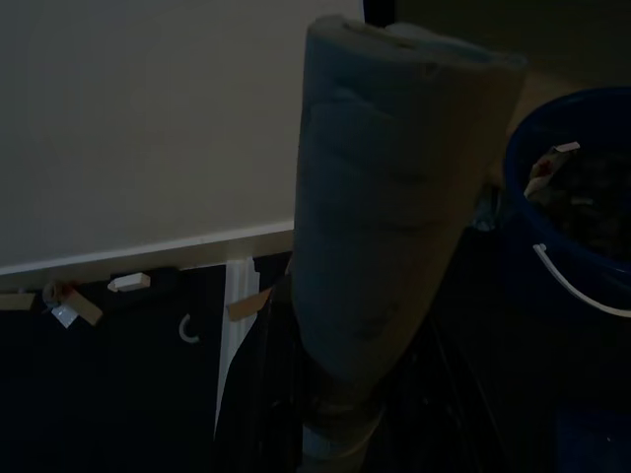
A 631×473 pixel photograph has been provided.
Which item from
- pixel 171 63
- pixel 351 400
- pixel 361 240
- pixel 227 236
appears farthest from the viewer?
pixel 227 236

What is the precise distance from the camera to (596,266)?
38.1 centimetres

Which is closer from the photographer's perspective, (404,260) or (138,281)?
(404,260)

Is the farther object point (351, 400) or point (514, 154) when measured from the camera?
point (514, 154)

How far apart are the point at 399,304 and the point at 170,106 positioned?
1.410 ft

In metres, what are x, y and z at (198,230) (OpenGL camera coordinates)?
(-0.184, 0.009, -0.620)

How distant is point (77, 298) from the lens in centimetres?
70.2

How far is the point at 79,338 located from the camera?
672 millimetres

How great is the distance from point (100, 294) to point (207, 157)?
37.8 cm

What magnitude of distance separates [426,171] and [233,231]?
0.59 metres

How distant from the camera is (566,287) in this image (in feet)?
1.39

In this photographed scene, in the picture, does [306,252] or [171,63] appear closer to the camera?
[306,252]

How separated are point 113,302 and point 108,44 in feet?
1.48

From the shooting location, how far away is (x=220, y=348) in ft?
2.00

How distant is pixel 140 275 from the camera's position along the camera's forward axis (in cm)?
66.1

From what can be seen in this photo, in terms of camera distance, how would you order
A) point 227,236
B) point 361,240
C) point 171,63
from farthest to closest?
1. point 227,236
2. point 171,63
3. point 361,240

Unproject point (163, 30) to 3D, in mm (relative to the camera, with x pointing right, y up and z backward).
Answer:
(-139, 186, -359)

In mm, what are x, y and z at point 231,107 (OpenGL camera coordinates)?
(-93, 138, -431)

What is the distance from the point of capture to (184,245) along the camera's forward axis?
63.8 centimetres

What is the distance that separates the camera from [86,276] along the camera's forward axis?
0.70 m

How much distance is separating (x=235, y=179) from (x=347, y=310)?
48.3 cm

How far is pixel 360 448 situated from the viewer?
92 millimetres

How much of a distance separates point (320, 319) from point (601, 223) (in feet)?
1.72
